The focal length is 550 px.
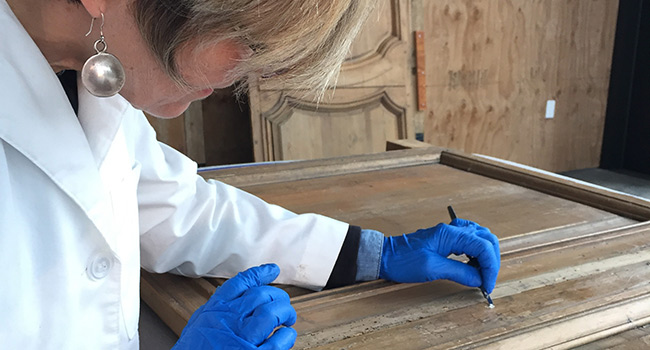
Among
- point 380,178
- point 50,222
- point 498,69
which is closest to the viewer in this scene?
point 50,222

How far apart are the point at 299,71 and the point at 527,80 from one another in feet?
12.5

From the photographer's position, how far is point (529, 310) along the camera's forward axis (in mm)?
751

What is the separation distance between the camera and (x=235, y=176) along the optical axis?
147cm

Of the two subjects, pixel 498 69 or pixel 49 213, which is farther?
pixel 498 69

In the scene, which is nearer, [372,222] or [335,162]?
[372,222]

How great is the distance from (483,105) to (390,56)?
112 cm

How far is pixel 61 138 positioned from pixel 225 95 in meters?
2.55

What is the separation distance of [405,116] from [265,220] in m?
2.40

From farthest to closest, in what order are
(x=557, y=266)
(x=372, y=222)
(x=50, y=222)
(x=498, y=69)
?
(x=498, y=69), (x=372, y=222), (x=557, y=266), (x=50, y=222)

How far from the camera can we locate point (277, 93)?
8.92 ft

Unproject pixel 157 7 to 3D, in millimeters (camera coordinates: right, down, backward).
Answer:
(-163, -163, -539)

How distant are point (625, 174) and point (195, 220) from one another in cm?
431

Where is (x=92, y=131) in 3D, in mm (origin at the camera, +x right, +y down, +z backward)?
(-299, -56, -710)

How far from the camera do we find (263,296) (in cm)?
67

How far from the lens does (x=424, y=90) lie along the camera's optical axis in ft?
11.6

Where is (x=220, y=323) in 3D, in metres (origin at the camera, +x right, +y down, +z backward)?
(-0.12, 0.17, -0.64)

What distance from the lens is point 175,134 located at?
3.09m

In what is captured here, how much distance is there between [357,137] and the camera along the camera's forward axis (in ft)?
10.3

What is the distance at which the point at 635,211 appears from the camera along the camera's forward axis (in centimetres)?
115

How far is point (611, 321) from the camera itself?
73 centimetres

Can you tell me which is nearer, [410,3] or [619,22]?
[410,3]

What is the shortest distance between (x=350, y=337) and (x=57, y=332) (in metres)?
0.35
